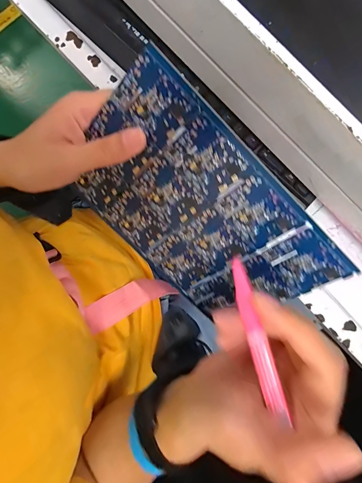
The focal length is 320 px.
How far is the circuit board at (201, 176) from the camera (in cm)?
22.7
